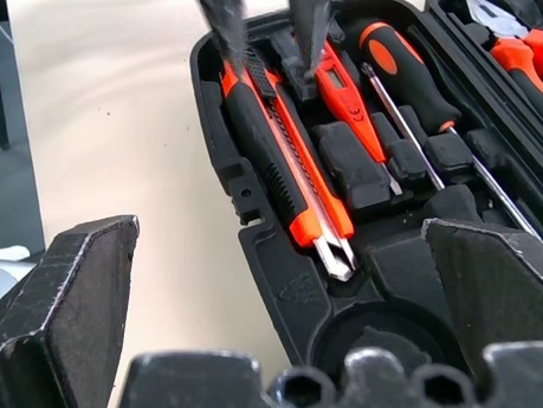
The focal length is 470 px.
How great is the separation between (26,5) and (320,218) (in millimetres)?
285

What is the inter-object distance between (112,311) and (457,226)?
0.07 metres

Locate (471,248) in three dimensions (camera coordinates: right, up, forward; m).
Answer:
(0.036, -0.008, 0.086)

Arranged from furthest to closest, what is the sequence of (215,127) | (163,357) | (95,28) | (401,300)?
(95,28) > (215,127) > (401,300) > (163,357)

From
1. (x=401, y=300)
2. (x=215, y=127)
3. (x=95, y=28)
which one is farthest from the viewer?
(x=95, y=28)

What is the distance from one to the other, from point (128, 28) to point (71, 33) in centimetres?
4.0

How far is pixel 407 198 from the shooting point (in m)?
0.23

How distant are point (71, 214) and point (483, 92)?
0.23 meters

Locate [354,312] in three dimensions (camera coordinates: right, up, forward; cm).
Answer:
(3.4, -4.5, 19.4)

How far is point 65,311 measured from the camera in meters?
0.06

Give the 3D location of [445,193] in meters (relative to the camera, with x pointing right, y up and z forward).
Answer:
(0.079, 0.005, 0.219)

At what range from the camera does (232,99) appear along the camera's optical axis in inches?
9.59

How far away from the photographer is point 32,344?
0.06m

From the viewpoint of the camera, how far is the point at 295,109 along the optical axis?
0.26 meters

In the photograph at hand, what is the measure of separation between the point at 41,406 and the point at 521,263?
0.07 m

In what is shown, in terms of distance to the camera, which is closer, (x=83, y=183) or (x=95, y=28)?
(x=83, y=183)

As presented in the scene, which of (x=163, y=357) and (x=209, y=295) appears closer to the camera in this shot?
(x=163, y=357)

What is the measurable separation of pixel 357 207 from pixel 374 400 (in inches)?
6.91

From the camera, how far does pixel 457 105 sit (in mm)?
256

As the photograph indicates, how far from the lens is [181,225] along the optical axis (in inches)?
9.42

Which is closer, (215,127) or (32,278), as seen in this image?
(32,278)

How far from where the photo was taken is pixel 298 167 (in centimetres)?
22.7

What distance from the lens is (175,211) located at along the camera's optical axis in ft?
0.80
